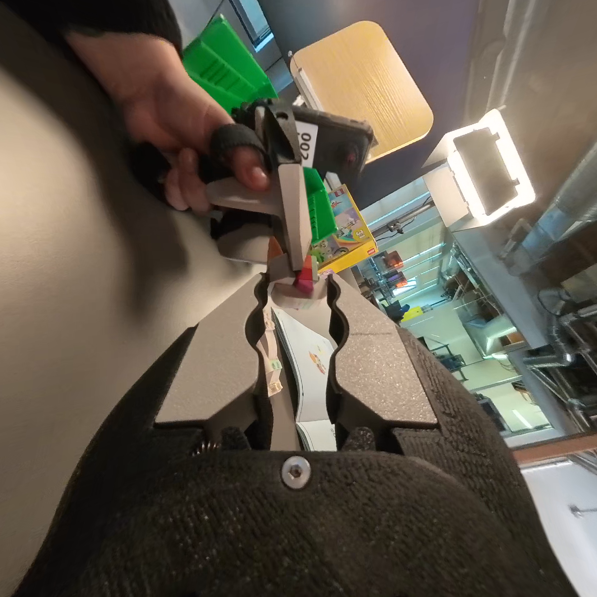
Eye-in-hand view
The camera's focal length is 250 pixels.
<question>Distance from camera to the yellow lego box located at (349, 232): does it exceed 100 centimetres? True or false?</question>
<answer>false</answer>
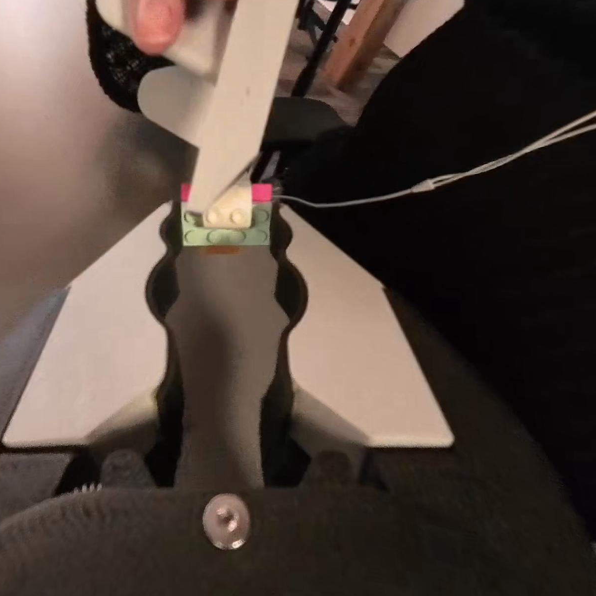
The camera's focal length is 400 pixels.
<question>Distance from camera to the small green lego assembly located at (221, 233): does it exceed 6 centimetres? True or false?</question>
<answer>true</answer>
